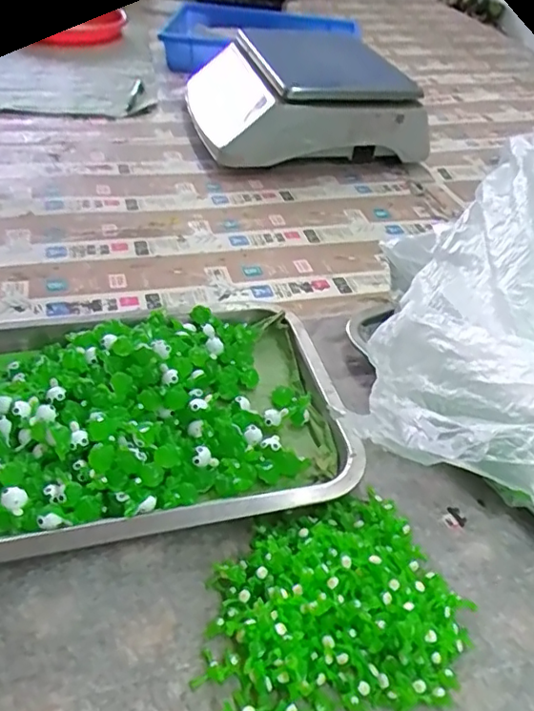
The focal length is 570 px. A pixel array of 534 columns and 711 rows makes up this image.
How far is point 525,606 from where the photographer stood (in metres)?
0.343

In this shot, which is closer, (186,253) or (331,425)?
(331,425)

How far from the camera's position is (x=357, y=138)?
29.93 inches

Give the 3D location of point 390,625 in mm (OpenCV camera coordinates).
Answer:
(68, 148, 313)

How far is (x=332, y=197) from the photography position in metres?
0.716

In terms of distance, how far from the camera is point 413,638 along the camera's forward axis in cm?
30.6

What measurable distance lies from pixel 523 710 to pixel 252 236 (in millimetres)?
483

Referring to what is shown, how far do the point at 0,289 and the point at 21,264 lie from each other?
53 mm

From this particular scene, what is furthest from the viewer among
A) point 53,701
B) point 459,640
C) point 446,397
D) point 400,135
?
point 400,135

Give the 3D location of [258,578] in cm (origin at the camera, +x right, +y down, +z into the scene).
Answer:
(-0.5, 13.0, 33.3)

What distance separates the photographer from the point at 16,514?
339 mm

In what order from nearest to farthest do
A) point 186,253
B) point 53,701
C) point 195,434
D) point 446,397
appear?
point 446,397 < point 53,701 < point 195,434 < point 186,253

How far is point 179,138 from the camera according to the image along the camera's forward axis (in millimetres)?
824

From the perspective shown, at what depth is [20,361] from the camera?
1.444ft

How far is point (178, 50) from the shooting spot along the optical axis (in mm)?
1028

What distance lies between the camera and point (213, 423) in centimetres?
40.5

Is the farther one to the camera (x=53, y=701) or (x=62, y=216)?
(x=62, y=216)

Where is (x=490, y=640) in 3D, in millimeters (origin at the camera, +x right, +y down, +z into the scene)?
(128, 163, 326)

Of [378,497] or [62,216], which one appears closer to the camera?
[378,497]

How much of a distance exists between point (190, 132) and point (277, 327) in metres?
0.454

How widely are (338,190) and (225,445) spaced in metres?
0.449

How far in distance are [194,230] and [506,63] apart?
3.132 feet

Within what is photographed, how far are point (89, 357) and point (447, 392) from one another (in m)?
0.314
